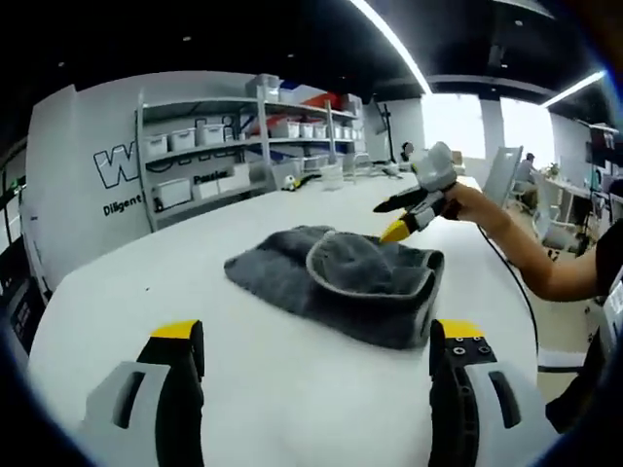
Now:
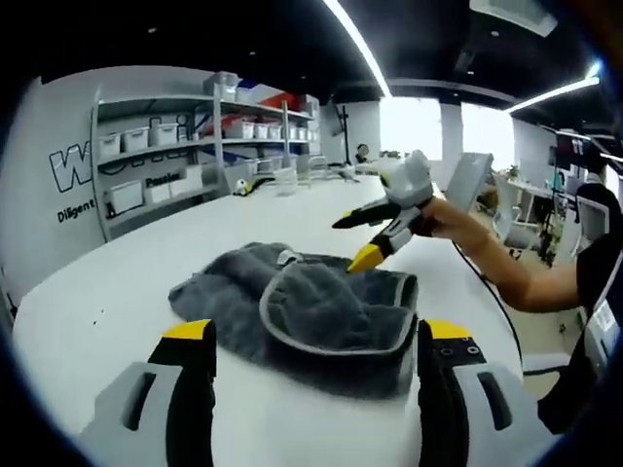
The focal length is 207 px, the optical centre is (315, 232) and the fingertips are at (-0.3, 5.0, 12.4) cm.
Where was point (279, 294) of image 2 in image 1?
[322, 252]
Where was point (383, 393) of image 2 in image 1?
[401, 341]
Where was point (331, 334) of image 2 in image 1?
[361, 282]
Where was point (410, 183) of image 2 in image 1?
[435, 170]
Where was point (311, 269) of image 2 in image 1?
[349, 238]
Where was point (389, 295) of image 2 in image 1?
[417, 265]
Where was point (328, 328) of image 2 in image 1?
[359, 278]
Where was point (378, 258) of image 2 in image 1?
[404, 232]
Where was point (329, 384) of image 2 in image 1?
[356, 328]
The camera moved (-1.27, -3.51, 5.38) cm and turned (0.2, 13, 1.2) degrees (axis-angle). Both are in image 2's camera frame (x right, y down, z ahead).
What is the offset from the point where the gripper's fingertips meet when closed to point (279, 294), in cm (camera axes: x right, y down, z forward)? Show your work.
Same point in image 1: (322, 252)
Lens distortion: too large to triangulate
Estimated depth ≈ 18.9 cm
Right of the camera ≈ -3.4 cm
Down from the camera ≈ 5.9 cm
Offset = (right, down, depth) − fingertips = (-3.4, 5.9, 18.9) − (-0.3, 5.0, 12.4) = (-3.1, 0.9, 6.5) cm
Between the fingers? no
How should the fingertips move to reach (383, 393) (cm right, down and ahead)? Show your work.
Same point in image 1: (401, 341)
Lens distortion: too large to triangulate
Estimated depth ≈ 13.6 cm
Right of the camera ≈ 6.1 cm
Down from the camera ≈ 14.4 cm
Offset = (right, down, depth) − fingertips = (6.1, 14.4, 13.6) − (-0.3, 5.0, 12.4) = (6.4, 9.4, 1.2) cm
Between the fingers? no
